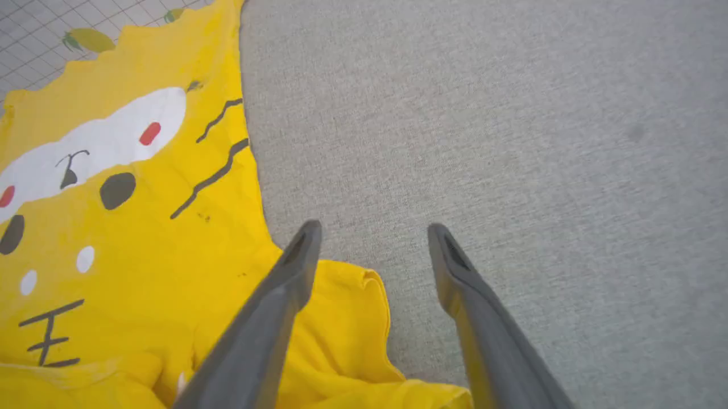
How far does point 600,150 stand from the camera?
146 millimetres

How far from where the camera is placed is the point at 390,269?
0.473ft

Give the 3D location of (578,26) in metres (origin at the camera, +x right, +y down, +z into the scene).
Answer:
(0.141, -0.118, 0.179)

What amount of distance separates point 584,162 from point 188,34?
35.5 centimetres

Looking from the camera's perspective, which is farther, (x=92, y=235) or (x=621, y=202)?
(x=92, y=235)

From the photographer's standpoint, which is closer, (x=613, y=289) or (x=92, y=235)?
(x=613, y=289)

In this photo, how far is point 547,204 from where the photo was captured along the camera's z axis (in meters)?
0.14

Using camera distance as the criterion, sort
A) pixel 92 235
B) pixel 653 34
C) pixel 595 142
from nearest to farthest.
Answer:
pixel 595 142
pixel 653 34
pixel 92 235

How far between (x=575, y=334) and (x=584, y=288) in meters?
0.02

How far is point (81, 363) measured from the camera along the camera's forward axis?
157mm

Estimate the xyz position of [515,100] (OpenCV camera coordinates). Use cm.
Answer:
(8.9, -6.2, 16.5)

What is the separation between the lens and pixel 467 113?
0.17 m

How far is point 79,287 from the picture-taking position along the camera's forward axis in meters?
0.18

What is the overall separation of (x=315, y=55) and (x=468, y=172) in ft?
0.49

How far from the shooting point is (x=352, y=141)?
0.17m

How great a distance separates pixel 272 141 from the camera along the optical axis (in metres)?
0.19

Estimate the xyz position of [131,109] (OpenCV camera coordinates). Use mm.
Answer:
(-207, -84, 242)

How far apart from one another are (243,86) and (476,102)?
0.568 feet

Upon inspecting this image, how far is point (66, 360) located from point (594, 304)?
0.959 ft

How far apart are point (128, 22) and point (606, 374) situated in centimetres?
103.4

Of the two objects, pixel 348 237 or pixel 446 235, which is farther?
pixel 348 237

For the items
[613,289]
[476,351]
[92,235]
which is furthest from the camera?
[92,235]

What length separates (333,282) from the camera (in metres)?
0.14
